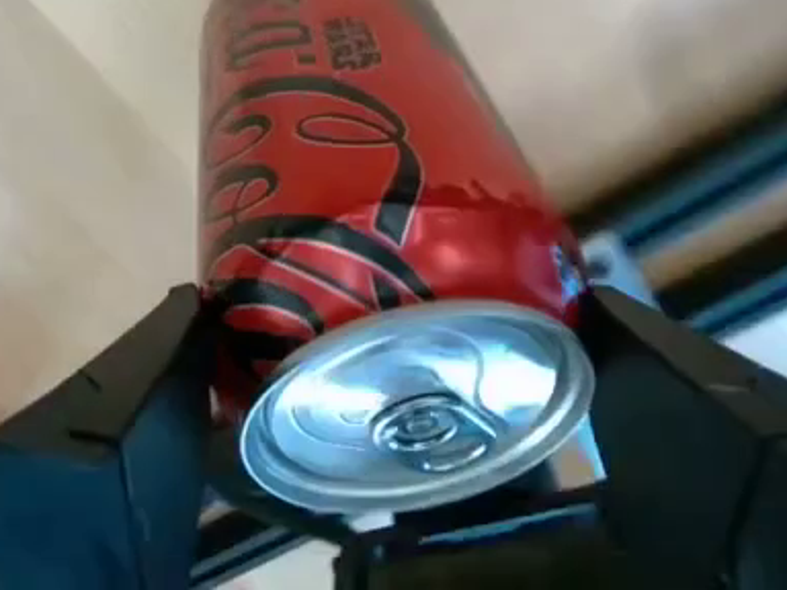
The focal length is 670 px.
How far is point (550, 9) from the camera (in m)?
0.209
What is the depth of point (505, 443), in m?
0.102
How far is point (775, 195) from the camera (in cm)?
23.5
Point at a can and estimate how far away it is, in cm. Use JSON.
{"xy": [394, 261], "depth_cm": 8.7}
